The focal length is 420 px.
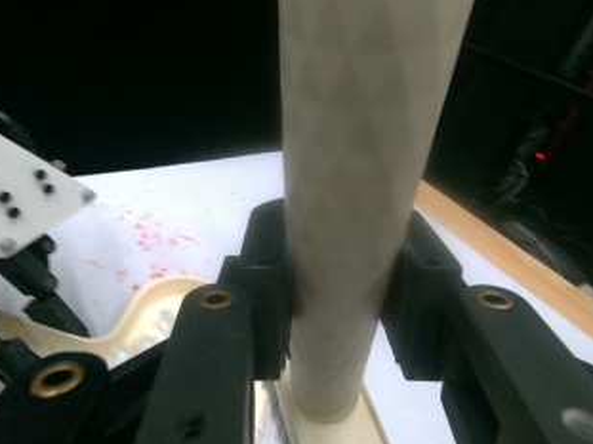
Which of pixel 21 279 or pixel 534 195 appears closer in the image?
pixel 21 279

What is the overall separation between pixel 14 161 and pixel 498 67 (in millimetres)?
1342

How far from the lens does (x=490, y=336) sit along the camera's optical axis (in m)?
0.062

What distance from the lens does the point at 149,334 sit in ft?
0.939

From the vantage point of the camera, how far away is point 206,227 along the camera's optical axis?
1.289ft

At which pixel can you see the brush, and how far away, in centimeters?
[367, 138], 6.2 centimeters

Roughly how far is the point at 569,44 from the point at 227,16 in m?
1.487

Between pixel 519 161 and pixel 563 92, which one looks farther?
pixel 519 161

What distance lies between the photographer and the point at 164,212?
0.398 m

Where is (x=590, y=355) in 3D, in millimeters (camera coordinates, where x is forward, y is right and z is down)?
(352, 252, 115)

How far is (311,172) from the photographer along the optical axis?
0.069 meters

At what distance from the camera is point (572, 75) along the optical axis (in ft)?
5.248

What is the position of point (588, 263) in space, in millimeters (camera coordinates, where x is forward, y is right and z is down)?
(1570, 1117, 161)

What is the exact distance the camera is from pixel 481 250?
48.1cm

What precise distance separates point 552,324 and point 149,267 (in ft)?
1.176

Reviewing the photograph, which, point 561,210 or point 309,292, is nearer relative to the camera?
point 309,292

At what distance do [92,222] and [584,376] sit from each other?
38.4 centimetres

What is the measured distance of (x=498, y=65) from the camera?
122.9 cm
